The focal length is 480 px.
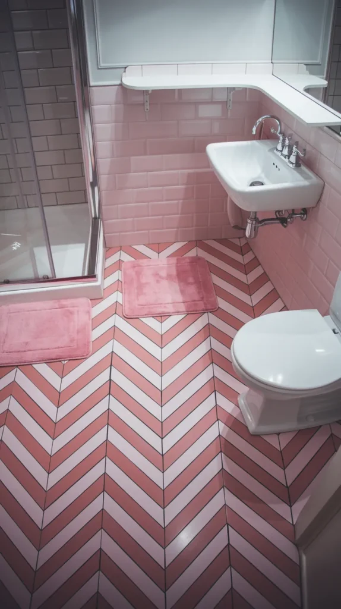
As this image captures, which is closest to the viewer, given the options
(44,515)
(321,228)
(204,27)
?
(44,515)

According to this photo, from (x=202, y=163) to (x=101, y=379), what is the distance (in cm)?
163

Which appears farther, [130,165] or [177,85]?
[130,165]

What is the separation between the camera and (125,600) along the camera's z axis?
1.70 m

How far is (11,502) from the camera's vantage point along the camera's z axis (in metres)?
1.99

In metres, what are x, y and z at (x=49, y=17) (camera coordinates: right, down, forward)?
(-0.77, -1.82, 3.06)

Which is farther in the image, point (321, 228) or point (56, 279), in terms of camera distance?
point (56, 279)

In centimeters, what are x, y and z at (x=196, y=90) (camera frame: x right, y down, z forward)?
(16, -133, 300)

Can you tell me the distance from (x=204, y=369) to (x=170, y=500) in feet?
2.51

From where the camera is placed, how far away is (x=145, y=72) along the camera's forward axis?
287cm

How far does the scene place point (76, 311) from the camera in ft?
9.73

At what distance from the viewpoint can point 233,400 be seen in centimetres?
241

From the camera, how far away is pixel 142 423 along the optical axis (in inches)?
90.6

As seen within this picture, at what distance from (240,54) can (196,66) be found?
10.7 inches

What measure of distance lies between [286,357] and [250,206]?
30.0 inches

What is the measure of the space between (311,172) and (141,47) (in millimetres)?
1296

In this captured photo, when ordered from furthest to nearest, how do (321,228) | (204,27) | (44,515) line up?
(204,27) > (321,228) > (44,515)

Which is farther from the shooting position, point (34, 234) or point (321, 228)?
point (34, 234)

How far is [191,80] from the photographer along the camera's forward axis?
110 inches

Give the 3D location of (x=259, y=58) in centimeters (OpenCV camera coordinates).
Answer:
(53, -148, 290)

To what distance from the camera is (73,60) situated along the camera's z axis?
2.84 m

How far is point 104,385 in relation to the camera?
8.20 ft

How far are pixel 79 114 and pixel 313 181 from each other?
5.14 feet
